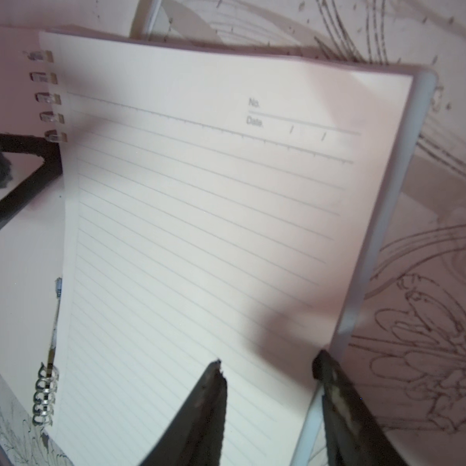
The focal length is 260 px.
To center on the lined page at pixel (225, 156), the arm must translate left.
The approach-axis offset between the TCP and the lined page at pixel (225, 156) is 0.041 m.
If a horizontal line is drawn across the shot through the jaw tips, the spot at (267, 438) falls below it.
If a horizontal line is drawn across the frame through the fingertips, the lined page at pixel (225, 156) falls above it.
